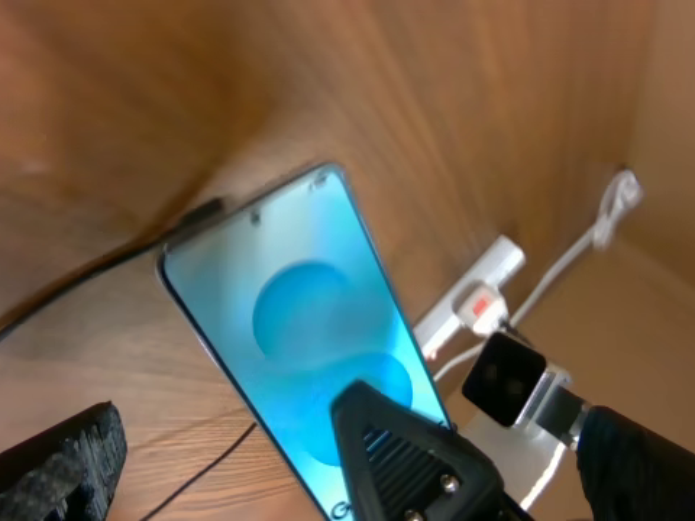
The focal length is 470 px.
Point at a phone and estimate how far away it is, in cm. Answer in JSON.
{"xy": [275, 281], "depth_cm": 16.0}
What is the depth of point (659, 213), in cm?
69.8
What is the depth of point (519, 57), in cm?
32.3
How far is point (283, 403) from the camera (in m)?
0.173
